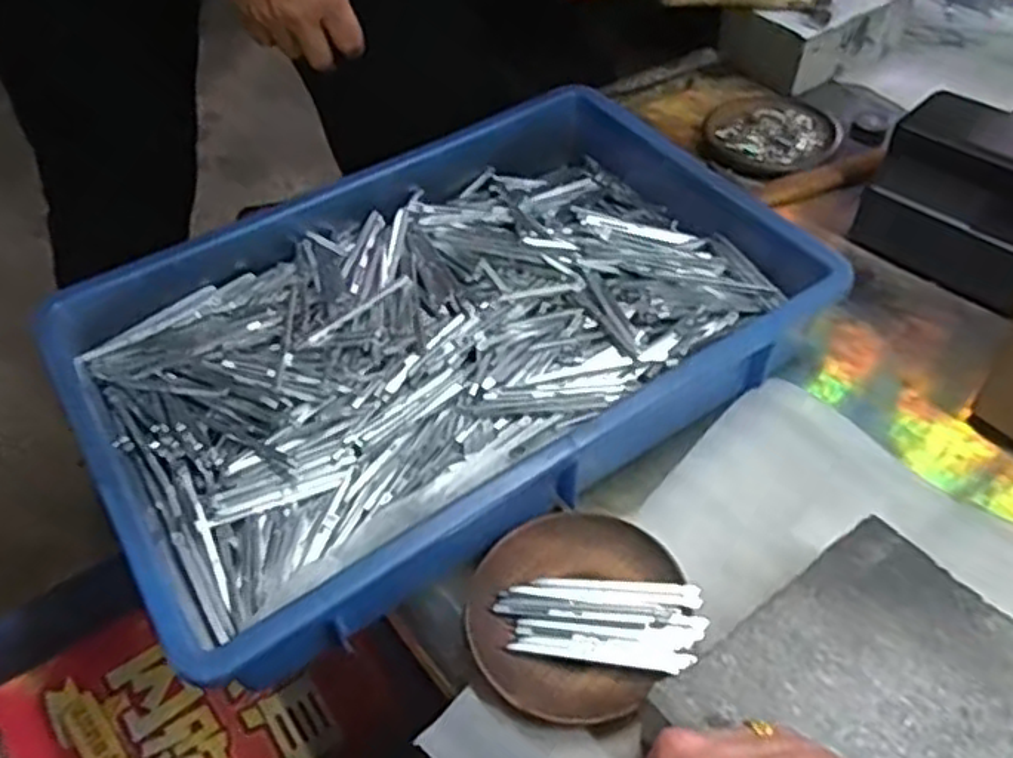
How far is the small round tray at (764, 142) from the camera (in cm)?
73.2
